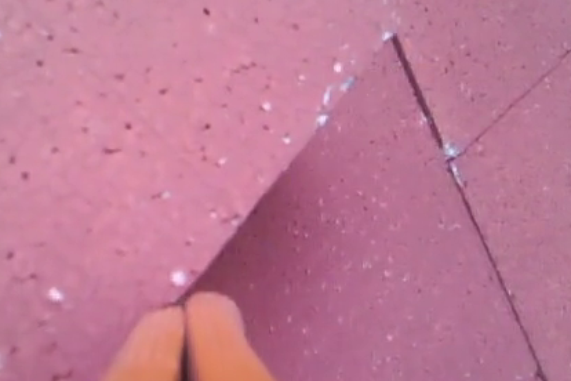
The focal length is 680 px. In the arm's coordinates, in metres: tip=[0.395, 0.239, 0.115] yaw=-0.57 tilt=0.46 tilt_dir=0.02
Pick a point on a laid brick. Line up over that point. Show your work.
Laid brick: pixel (371, 276)
Going straight down, the gripper lands at: (74, 243)
Error right in the image: about 0.110 m
Error up in the image: about -0.021 m
Image right, in the arm's axes = (cos(yaw), sin(yaw)) = (cos(-0.57), sin(-0.57)) = (0.842, -0.540)
Image up, in the arm's axes = (-sin(yaw), cos(yaw)) = (0.540, 0.842)
Move = error right * image right + error up * image up = 0.110 * (0.842, -0.540) + (-0.021) * (0.540, 0.842) = (0.081, -0.077) m
New position = tip + move = (0.395, 0.239) + (0.081, -0.077) = (0.476, 0.162) m
Length of the move = sqrt(0.081^2 + (-0.077)^2) = 0.112 m
Lined up already (within 0.02 m)? 0.112 >= 0.02, so no
